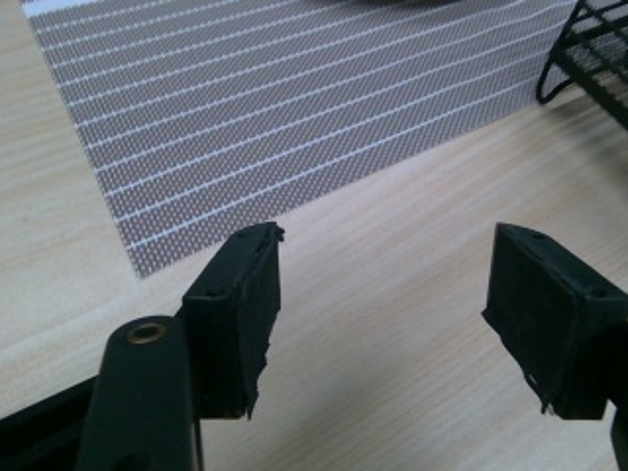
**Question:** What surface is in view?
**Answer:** It is a light wood-grain surface, like a tabletop.

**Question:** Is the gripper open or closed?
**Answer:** The gripper is open.

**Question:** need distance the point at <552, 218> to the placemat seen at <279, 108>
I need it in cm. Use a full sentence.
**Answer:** The straight-line distance between the point at <552, 218> and the placemat seen at <279, 108> is 12.4 centimeters.

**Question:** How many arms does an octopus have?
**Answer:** An octopus has eight arms.

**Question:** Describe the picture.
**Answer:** Two black gripper fingers are spread apart over a light wood-grain surface, with a grey mat with white stripes beyond them, a black wire rack at the upper right and part of a dark object at the top edge.

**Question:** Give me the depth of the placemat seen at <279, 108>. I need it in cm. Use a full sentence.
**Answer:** Looking through the camera, the placemat seen at <279, 108> is about 18.9 centimeters away.

